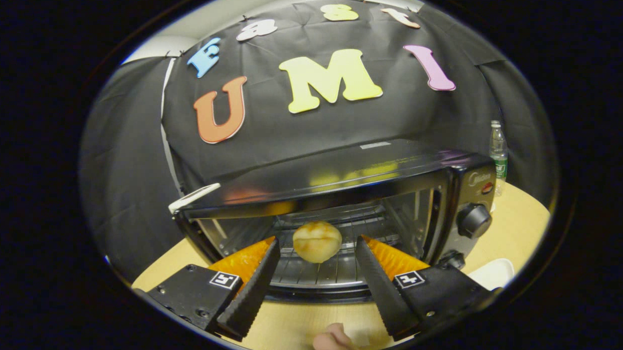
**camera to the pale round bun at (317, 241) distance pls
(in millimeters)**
201 mm

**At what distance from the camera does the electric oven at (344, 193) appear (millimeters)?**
106 mm

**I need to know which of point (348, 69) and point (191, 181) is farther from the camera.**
point (191, 181)

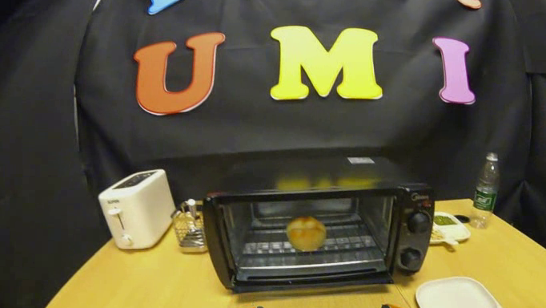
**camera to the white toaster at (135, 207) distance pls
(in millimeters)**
493 mm

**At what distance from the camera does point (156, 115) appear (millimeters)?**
736 mm

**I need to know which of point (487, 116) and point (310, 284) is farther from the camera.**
point (487, 116)

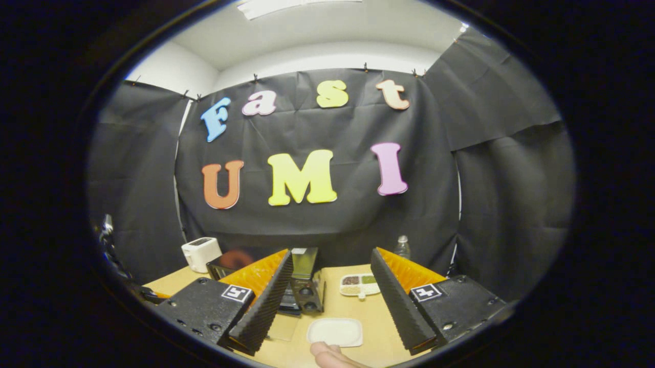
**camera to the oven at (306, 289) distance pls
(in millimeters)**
330 mm

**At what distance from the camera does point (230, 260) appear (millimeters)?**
414 mm

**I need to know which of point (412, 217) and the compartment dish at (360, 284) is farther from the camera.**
point (412, 217)

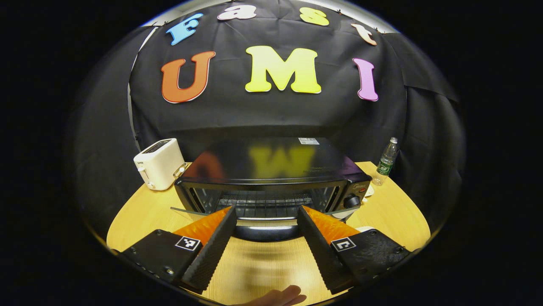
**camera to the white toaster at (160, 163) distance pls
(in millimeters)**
344 mm

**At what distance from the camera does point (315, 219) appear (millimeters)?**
111 mm

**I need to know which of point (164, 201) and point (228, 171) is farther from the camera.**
point (164, 201)

